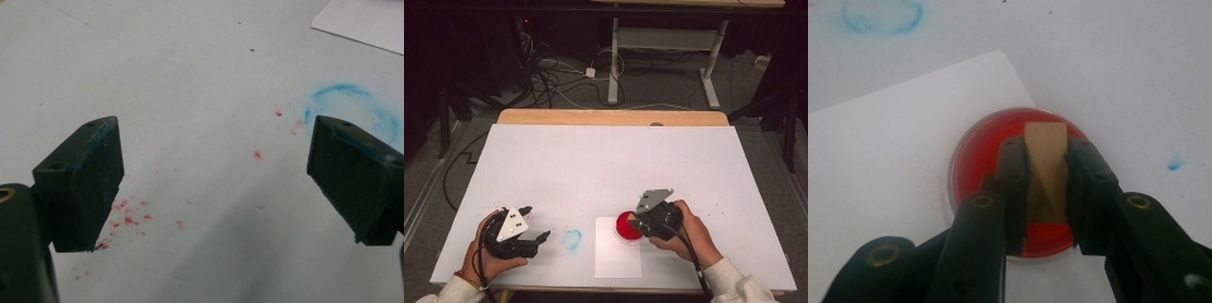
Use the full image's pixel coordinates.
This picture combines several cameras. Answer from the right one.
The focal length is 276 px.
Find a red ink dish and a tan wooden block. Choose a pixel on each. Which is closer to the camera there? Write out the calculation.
Red ink dish: at (972, 154), depth ~ 13.7 cm
Tan wooden block: at (1046, 157), depth ~ 9.7 cm
Depths: 9.7 < 13.7
Closer: tan wooden block
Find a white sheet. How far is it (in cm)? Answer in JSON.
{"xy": [850, 190], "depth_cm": 13.5}
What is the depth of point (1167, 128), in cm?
17.5
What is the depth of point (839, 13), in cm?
17.1
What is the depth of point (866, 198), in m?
0.14
